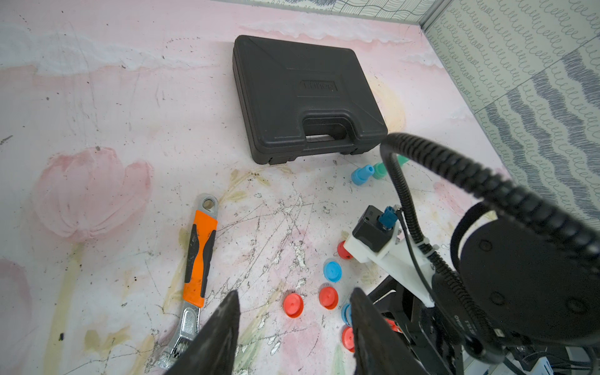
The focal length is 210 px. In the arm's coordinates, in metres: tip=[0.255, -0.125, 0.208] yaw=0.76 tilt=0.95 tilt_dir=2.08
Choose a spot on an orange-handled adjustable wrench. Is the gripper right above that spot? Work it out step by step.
Orange-handled adjustable wrench: at (197, 260)
Spot straight below the gripper: (246, 293)
Gap right in the picture ≈ -0.060 m
Gap up in the picture ≈ 0.033 m
Picture right, in the arm's axes = (cos(yaw), sin(yaw)) = (cos(0.76), sin(0.76)) = (0.725, 0.689)
Picture up, in the arm's axes = (-sin(yaw), cos(yaw)) = (-0.689, 0.725)
Move = gap right × picture right + gap up × picture up = -0.060 × (0.725, 0.689) + 0.033 × (-0.689, 0.725) = (-0.066, -0.017) m
New position = tip + move = (0.255, -0.125) + (-0.066, -0.017) = (0.189, -0.142) m
Distance to move = √((-0.066)² + (-0.017)²) = 0.068 m
Lined up (within 0.02 m)? 0.068 ≥ 0.02, so no
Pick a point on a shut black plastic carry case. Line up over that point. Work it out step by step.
Shut black plastic carry case: at (305, 93)
Spot straight below the gripper: (246, 293)
Gap right in the picture ≈ 0.057 m
Gap up in the picture ≈ 0.256 m
Picture right, in the arm's axes = (cos(yaw), sin(yaw)) = (cos(0.76), sin(0.76)) = (0.725, 0.689)
Picture up, in the arm's axes = (-sin(yaw), cos(yaw)) = (-0.689, 0.725)
Move = gap right × picture right + gap up × picture up = 0.057 × (0.725, 0.689) + 0.256 × (-0.689, 0.725) = (-0.135, 0.225) m
New position = tip + move = (0.255, -0.125) + (-0.135, 0.225) = (0.120, 0.100) m
Distance to move = √((-0.135)² + 0.225²) = 0.262 m
Lined up before moving (within 0.02 m)? 0.262 ≥ 0.02, so no
